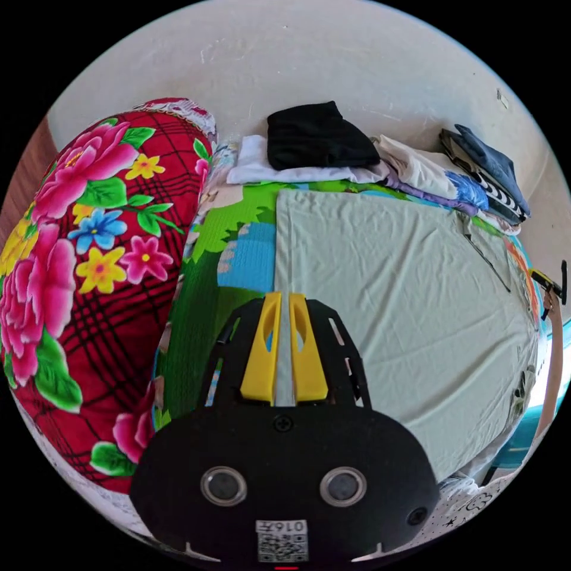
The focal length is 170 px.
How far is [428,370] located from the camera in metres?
0.195

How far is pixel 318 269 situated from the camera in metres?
0.271

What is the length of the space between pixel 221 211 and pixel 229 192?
0.079 meters

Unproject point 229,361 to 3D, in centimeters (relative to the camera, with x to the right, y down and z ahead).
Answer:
(-2.8, 3.3, 7.1)

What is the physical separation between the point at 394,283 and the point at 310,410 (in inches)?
10.95

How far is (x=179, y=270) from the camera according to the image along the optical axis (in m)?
0.251

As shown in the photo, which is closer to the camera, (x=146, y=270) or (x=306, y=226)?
(x=146, y=270)

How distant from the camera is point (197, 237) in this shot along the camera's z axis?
30.5cm

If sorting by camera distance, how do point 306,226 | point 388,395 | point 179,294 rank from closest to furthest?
1. point 388,395
2. point 179,294
3. point 306,226

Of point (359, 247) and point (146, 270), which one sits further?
point (359, 247)

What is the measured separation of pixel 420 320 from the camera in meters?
0.230

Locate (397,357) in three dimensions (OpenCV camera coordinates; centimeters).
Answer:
(16.3, 10.1, 20.9)

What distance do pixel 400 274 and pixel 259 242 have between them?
265mm

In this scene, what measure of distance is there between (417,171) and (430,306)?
354 millimetres

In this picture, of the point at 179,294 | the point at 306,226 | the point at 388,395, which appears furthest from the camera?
the point at 306,226

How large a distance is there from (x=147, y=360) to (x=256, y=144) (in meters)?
0.707

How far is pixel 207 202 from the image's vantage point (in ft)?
1.173

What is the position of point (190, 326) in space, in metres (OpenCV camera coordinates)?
(-0.152, 0.055, 0.227)

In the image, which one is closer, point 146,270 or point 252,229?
point 146,270

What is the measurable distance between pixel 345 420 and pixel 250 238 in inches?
12.07

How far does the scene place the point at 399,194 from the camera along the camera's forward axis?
0.375m

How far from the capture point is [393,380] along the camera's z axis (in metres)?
0.196

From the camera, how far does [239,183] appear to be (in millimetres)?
368
